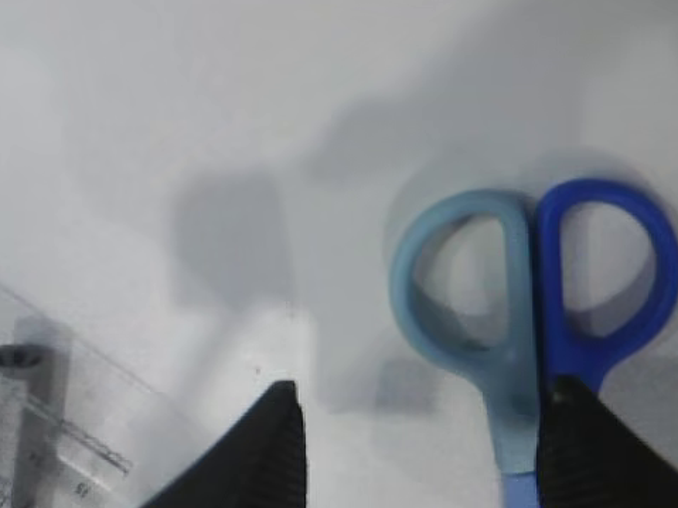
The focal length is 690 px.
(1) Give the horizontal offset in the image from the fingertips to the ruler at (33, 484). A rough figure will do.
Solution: Looks like 7 centimeters left.
